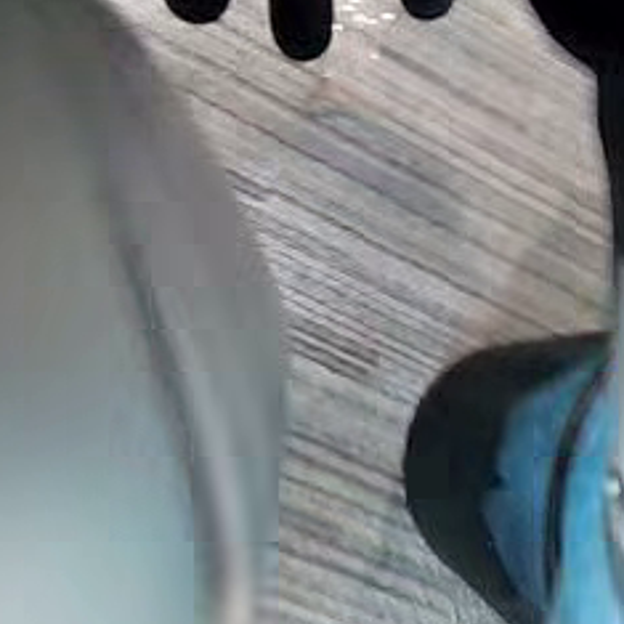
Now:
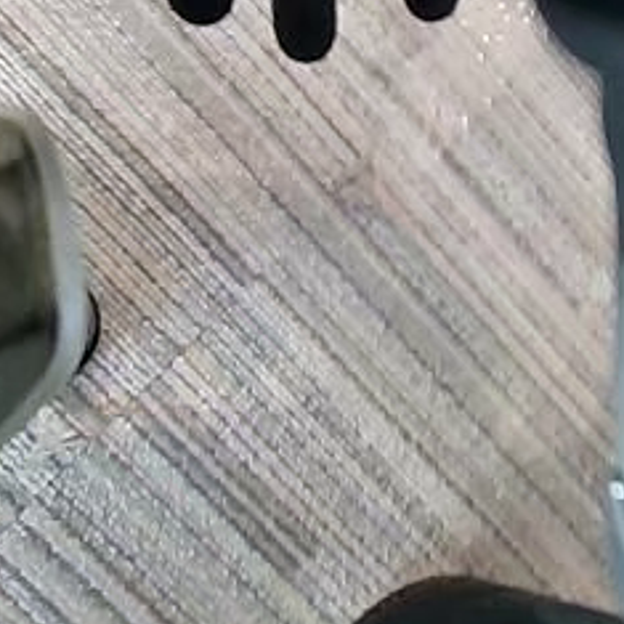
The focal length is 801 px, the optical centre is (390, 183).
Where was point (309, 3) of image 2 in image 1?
on the gripper
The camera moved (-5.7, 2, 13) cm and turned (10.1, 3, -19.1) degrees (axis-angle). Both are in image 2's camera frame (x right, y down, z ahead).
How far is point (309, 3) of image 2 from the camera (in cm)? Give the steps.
Same point in image 1: it moves with the camera, so can't triangulate
Estimated depth: about 16.9 cm
